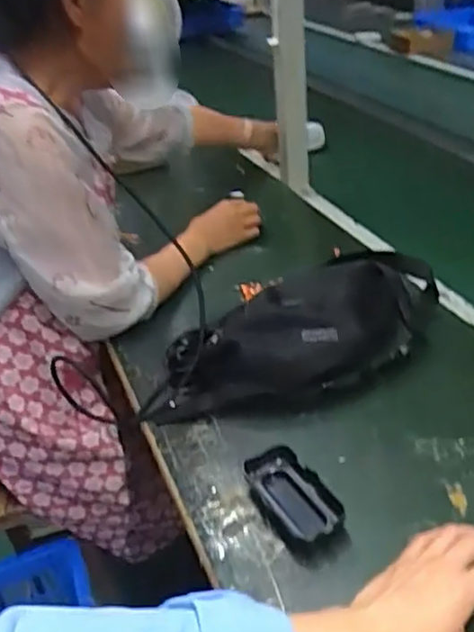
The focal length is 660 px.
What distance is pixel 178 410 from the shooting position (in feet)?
2.377

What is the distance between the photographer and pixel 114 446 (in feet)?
2.851

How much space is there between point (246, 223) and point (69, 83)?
304mm

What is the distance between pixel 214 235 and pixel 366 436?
45.7 centimetres

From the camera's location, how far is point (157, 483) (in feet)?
2.966

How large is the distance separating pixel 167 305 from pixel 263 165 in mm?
466

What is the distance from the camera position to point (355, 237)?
38.68 inches

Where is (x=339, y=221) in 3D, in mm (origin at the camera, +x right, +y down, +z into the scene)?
(161, -146, 1028)

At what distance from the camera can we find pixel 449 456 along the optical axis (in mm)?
616

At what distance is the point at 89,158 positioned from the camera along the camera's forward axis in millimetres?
777

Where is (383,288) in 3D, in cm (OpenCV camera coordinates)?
(17.5, -3.3, 77.8)

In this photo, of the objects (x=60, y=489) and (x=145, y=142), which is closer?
(x=60, y=489)

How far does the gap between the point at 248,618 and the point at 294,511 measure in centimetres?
16.4

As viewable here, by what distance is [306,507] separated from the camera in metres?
0.578

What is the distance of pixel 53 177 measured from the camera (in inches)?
27.03

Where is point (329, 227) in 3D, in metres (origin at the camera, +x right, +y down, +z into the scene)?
(0.144, -0.137, 1.022)

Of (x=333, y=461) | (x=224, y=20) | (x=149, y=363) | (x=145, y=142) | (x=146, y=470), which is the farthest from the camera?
(x=224, y=20)

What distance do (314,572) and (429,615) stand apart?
11.2 centimetres

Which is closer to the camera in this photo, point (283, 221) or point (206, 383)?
point (206, 383)

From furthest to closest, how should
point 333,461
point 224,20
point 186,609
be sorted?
point 224,20 > point 333,461 > point 186,609

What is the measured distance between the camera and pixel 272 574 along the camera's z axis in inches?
21.21

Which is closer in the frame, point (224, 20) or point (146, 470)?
point (146, 470)

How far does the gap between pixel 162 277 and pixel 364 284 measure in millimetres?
274
